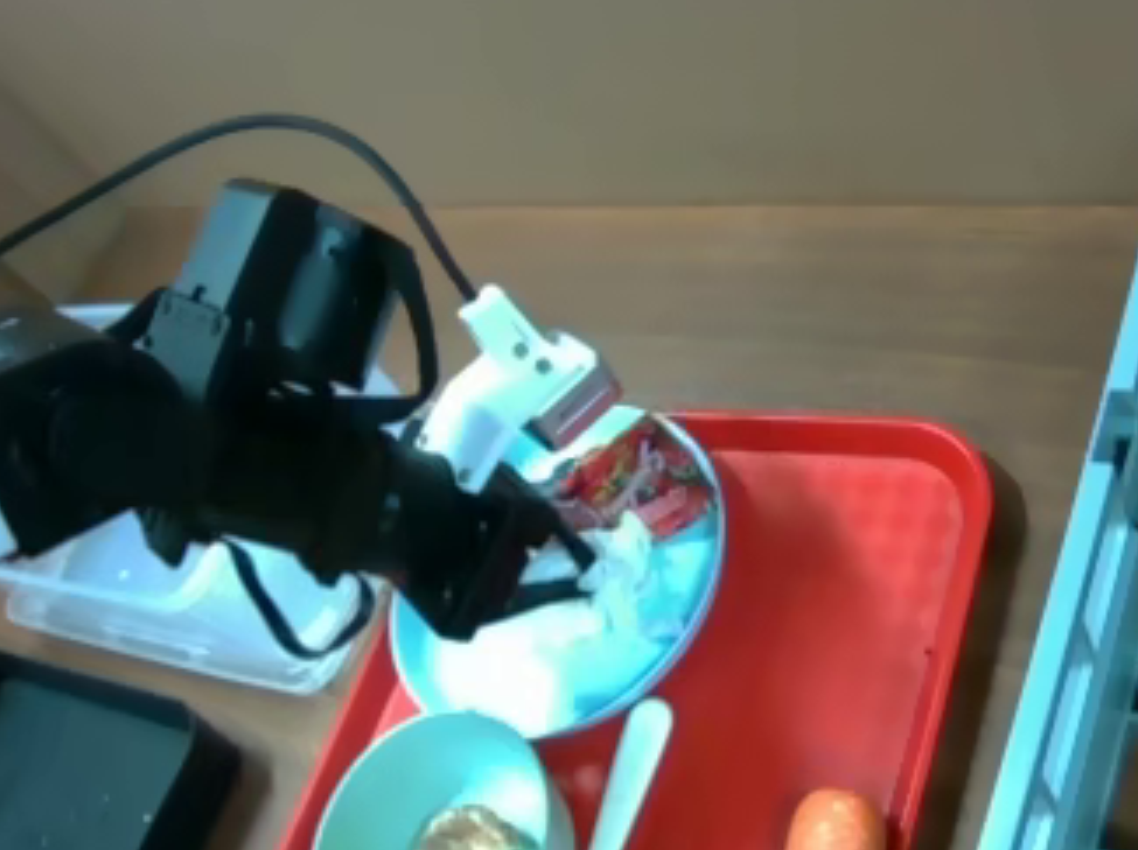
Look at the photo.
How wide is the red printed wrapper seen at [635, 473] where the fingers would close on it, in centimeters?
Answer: 6.0 cm
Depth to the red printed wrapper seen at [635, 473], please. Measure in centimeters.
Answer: 50.1 cm
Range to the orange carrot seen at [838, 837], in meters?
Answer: 0.409 m
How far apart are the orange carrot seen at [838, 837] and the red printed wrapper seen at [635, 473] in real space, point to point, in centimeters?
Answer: 18.2 cm
